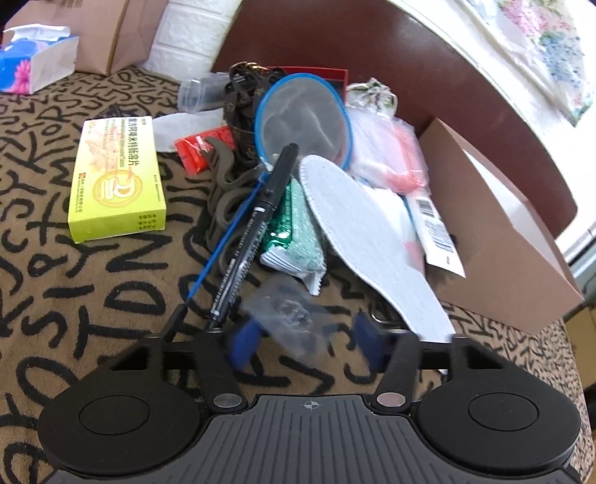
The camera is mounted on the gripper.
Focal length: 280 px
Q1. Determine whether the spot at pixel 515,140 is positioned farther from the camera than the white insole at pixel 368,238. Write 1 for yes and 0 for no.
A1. 1

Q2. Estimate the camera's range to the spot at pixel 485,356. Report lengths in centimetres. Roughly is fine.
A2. 7cm

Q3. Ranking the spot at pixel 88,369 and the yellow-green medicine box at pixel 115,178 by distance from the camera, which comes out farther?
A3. the yellow-green medicine box at pixel 115,178

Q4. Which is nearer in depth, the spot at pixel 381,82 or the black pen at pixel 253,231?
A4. the black pen at pixel 253,231

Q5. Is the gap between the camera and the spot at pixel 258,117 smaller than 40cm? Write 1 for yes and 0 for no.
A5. 1

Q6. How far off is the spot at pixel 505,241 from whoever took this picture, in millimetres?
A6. 206mm

